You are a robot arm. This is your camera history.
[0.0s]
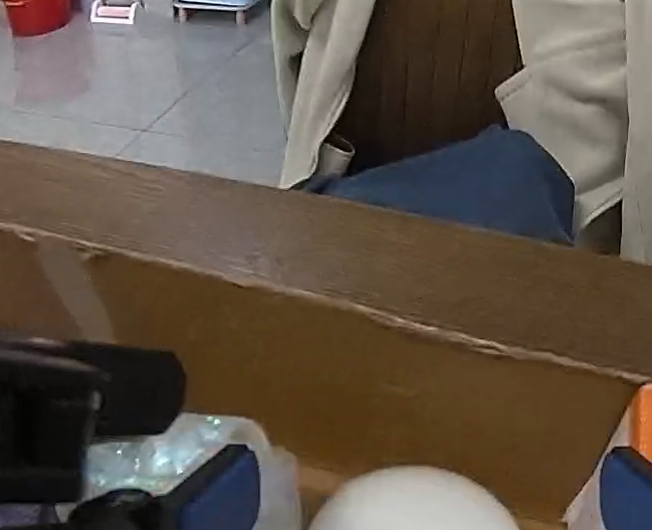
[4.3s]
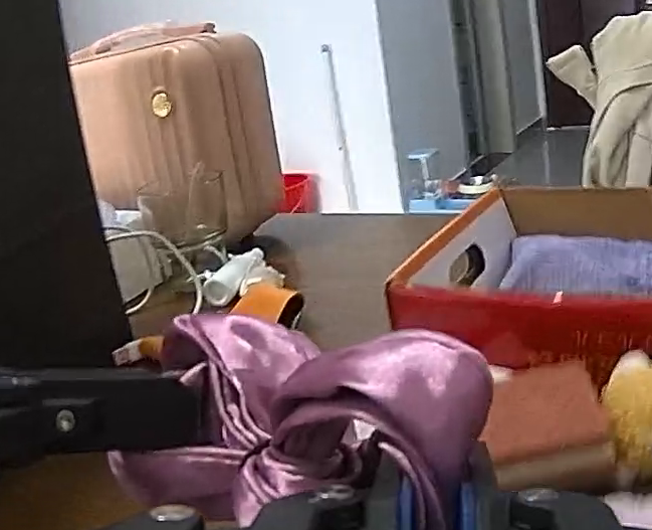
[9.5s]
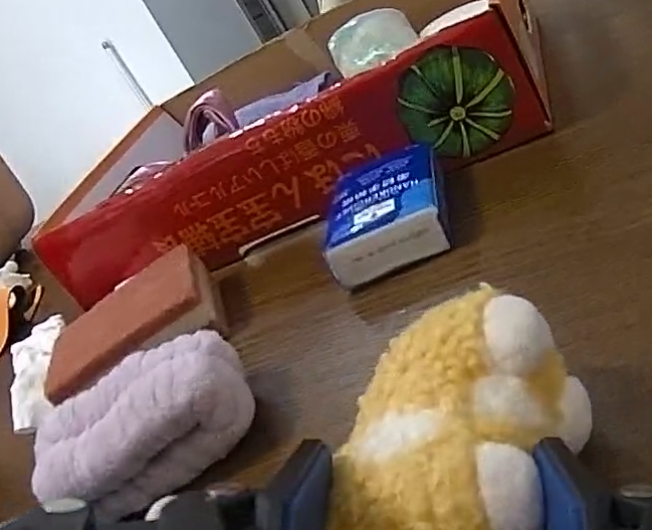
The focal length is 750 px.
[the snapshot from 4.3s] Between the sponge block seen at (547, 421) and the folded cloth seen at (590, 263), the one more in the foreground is the sponge block.
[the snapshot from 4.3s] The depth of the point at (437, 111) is 3409 mm.
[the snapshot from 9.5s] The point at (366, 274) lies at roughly 322 mm from the camera.
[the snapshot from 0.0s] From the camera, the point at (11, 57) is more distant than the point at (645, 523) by 2321 mm.
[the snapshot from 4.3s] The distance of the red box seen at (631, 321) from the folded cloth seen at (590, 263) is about 163 mm.
